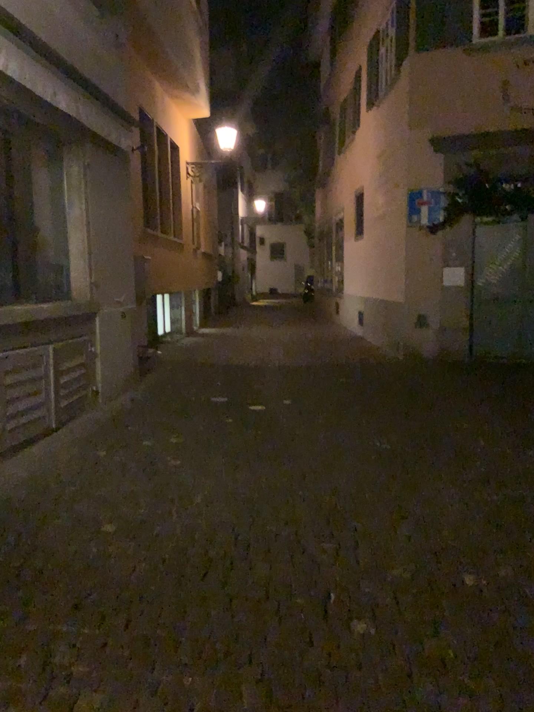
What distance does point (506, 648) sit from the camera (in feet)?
7.73

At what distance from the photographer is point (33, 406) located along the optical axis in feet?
15.7

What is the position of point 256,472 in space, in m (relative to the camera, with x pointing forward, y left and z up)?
(4.22, 0.07, -0.88)

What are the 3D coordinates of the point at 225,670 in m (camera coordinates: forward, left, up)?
(2.17, 0.15, -1.17)

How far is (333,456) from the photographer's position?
15.2 feet

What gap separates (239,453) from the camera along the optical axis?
464cm

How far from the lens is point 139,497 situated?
3.69m

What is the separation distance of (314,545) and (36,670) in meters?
1.49

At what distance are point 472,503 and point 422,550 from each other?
0.81 metres

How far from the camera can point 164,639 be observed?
233cm

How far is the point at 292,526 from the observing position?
134 inches

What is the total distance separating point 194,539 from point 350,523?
0.92 m

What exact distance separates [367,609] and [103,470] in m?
2.24

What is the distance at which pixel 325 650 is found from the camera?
7.56 ft

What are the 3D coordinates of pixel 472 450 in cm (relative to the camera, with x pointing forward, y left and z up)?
(482, -168, -83)

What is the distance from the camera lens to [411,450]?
4820 millimetres

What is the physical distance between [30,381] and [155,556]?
94.7 inches

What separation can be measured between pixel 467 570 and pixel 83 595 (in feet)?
6.04
